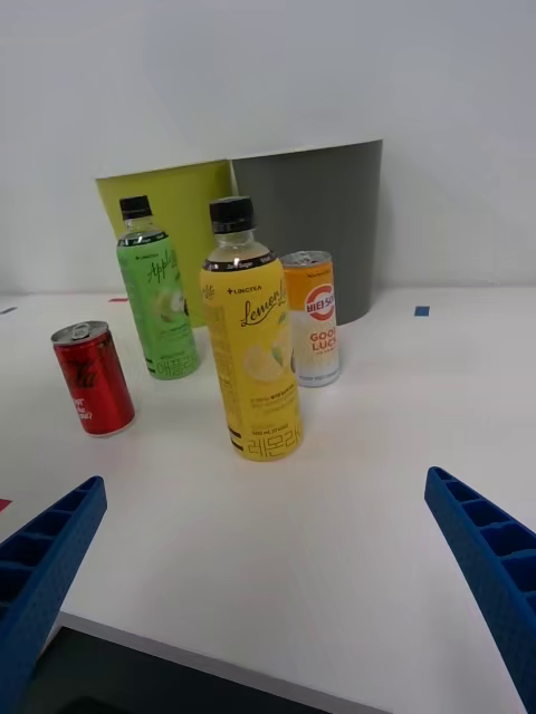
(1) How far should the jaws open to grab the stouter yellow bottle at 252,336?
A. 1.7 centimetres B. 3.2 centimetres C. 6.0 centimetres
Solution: C
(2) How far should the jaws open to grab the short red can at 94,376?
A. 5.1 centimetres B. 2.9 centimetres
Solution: A
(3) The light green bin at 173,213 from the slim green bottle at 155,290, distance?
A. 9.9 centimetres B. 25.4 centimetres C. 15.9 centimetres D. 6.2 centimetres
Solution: C
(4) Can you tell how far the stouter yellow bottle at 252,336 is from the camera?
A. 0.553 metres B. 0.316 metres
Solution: B
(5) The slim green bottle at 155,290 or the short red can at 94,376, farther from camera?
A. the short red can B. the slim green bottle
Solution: B
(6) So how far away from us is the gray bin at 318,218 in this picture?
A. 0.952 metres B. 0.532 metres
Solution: B
